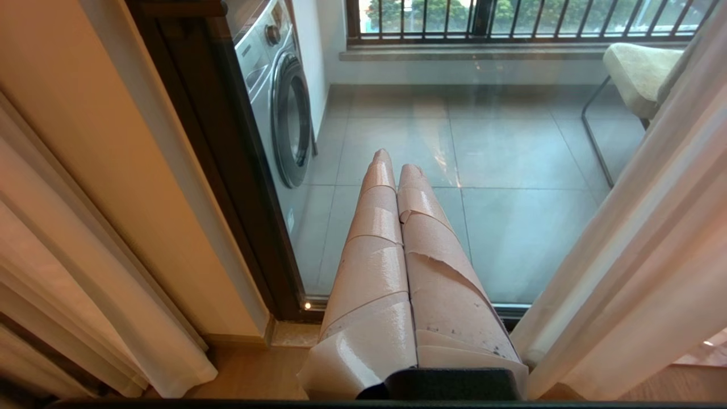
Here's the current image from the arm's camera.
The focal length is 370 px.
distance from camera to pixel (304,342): 1.18 meters
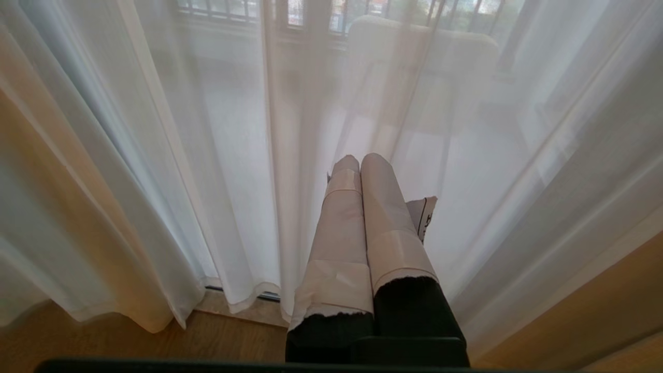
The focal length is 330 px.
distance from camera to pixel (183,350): 1.07 meters
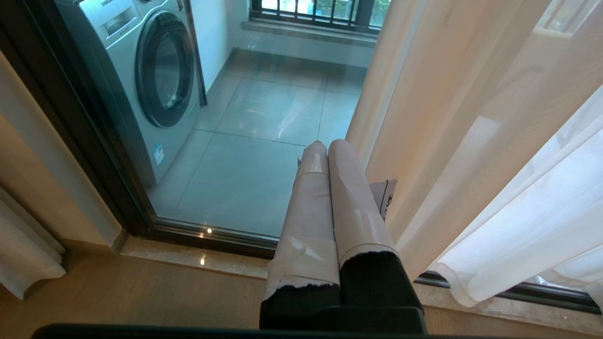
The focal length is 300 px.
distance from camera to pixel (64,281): 1.12 meters
